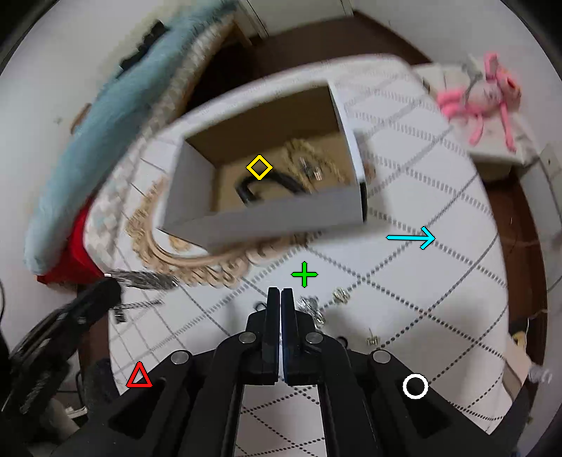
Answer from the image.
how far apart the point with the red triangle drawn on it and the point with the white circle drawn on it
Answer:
It comes to 35.1 centimetres.
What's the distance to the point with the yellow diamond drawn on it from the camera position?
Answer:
The depth is 24.2 centimetres.
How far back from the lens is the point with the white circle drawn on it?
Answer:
Looks like 4.9 centimetres.
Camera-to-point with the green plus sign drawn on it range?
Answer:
18.8 centimetres from the camera.
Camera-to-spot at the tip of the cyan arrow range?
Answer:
It's 15.2 centimetres away.
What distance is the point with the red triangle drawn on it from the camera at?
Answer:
Looks like 22.9 centimetres.
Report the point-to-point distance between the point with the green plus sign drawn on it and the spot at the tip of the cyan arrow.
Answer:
Around 11.9 centimetres, point to point.
